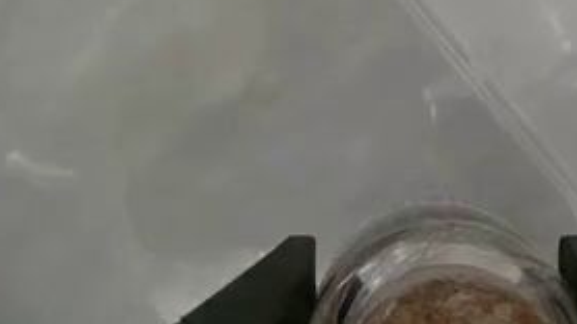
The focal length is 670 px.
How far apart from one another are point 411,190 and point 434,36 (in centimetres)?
3.3

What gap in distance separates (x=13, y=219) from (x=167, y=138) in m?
0.038

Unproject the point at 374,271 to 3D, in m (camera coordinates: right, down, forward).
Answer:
(0.010, 0.013, 0.080)

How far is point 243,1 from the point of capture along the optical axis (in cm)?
13.9

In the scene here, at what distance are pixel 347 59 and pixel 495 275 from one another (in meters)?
0.074

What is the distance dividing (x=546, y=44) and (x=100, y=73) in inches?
3.67

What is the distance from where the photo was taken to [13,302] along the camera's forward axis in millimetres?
157

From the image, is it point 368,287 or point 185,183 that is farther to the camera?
point 185,183

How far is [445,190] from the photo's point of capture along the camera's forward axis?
0.143m

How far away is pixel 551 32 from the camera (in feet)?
0.439

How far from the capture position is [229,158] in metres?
0.146

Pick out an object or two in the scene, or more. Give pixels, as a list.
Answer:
- clear tray (84, 79)

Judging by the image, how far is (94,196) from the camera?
0.494 ft

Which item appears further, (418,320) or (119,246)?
(119,246)

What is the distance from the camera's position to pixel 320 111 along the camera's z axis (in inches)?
5.59

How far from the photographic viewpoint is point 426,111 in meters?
0.140

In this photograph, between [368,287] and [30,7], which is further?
[30,7]

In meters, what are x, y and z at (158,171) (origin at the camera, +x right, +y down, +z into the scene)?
(-0.027, 0.002, 0.148)
